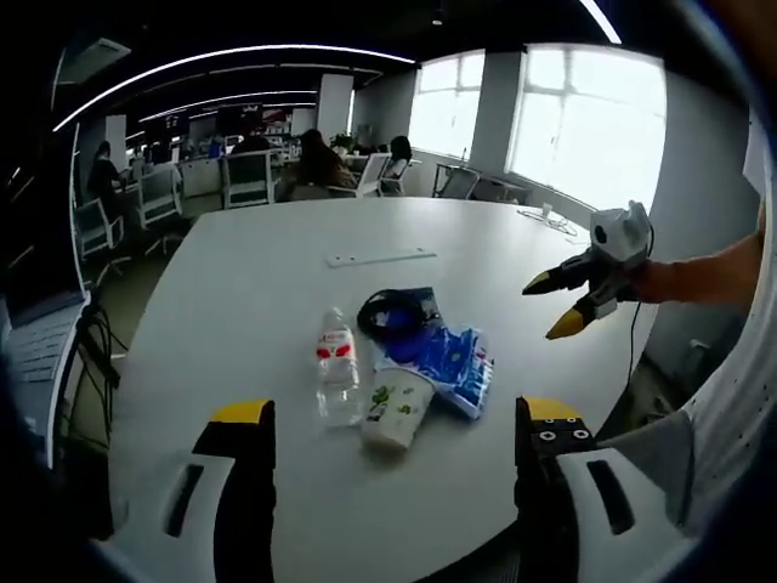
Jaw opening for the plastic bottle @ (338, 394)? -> around 45 millimetres
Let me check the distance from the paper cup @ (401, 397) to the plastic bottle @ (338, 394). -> around 71 millimetres
